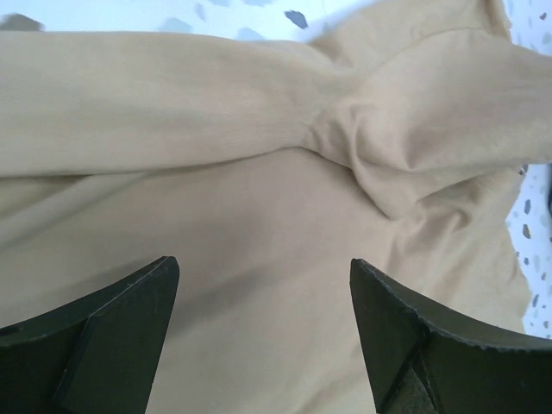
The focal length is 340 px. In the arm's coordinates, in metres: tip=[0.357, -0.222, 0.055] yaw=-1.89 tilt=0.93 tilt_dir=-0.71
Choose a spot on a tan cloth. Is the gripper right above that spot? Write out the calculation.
Tan cloth: pixel (123, 125)
Going straight down, the gripper lands at: (231, 253)
Offset right in the image ≈ -0.055 m
Offset up in the image ≈ 0.061 m
Image right, in the arm's axes = (cos(yaw), sin(yaw)) = (cos(-1.89), sin(-1.89)) = (-0.314, -0.949)
Image up, in the arm's axes = (-sin(yaw), cos(yaw)) = (0.949, -0.314)
Move = offset right * image right + offset up * image up = -0.055 * (-0.314, -0.949) + 0.061 * (0.949, -0.314) = (0.075, 0.033) m
New position = tip + move = (0.357, -0.222) + (0.075, 0.033) = (0.432, -0.189) m
Length of the move = sqrt(0.075^2 + 0.033^2) = 0.082 m
Lined up (within 0.02 m)? 0.082 >= 0.02, so no
